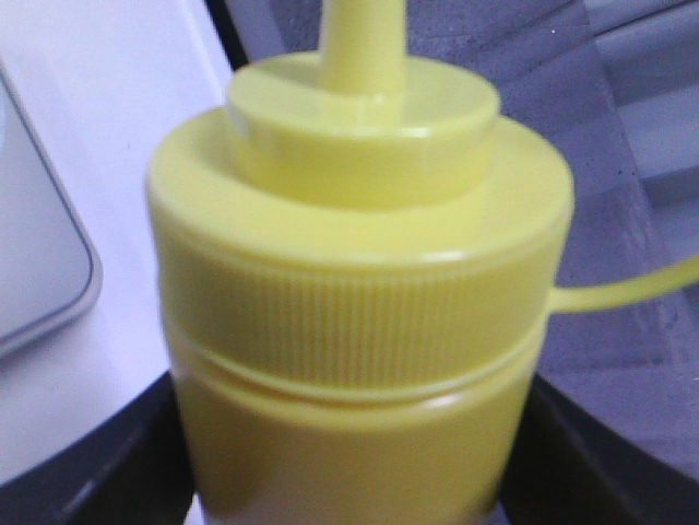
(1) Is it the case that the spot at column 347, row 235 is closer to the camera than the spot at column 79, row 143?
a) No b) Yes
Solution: b
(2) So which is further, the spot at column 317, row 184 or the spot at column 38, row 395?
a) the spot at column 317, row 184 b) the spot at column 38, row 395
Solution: b
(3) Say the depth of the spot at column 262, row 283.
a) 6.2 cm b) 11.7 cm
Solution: a
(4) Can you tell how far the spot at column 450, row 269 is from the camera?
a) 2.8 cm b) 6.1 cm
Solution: b
